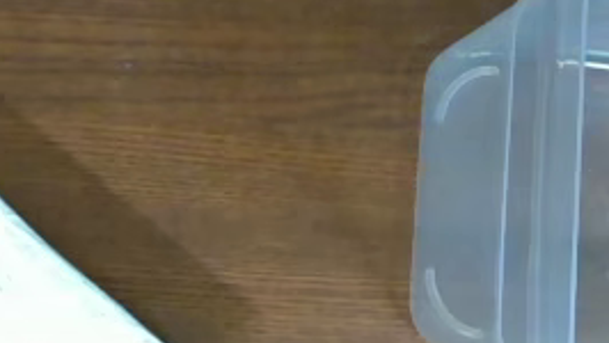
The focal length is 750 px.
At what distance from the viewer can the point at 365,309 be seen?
0.28 metres

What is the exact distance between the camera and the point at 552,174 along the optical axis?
0.19 metres

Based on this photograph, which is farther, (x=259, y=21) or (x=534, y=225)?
(x=259, y=21)

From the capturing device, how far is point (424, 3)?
297 mm

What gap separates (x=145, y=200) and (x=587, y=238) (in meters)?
0.17

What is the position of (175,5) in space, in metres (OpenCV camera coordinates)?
(-0.048, -0.061, 0.269)

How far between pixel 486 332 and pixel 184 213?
105mm

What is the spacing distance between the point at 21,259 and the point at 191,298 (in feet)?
0.22

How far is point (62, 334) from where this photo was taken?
0.22 m

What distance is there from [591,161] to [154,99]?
0.17 metres

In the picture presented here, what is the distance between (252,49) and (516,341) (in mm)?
136

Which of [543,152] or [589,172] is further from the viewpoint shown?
[589,172]

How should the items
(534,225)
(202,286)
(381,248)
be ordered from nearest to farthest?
1. (534,225)
2. (202,286)
3. (381,248)

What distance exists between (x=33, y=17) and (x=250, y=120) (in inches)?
3.42

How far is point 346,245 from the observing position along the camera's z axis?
0.912 feet

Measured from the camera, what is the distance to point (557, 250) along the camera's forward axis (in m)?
0.19

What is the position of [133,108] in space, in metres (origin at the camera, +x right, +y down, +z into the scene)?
(-0.061, -0.023, 0.261)

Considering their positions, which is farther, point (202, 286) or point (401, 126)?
point (401, 126)

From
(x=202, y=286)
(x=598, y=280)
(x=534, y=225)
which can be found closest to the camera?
(x=534, y=225)

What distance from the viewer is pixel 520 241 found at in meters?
0.20

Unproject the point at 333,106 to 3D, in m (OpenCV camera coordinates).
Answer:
(0.009, -0.024, 0.282)

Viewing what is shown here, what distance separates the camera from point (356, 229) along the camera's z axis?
0.917 feet

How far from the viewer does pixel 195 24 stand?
10.67 inches
